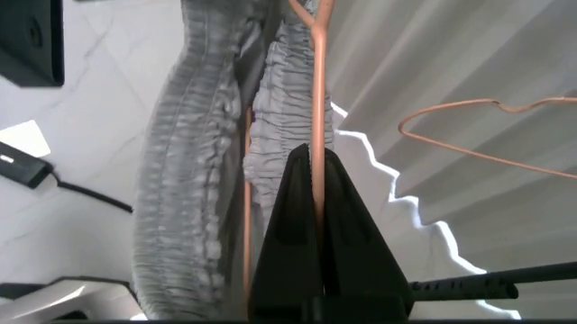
Depth comparison between the spot at (559, 225) and the spot at (76, 148): which is farther?
(A) the spot at (76, 148)
(B) the spot at (559, 225)
Answer: A
Camera distance of the spot at (341, 148)?
(A) 140 centimetres
(B) 223 centimetres
Answer: A
Estimate how far from the lens the spot at (375, 34) is.
(A) 114 centimetres
(B) 58 centimetres
(C) 15 centimetres
(D) 29 centimetres
Answer: A
the depth at the spot at (481, 290)?
(A) 452 centimetres
(B) 215 centimetres
(C) 102 centimetres
(D) 48 centimetres
Answer: D
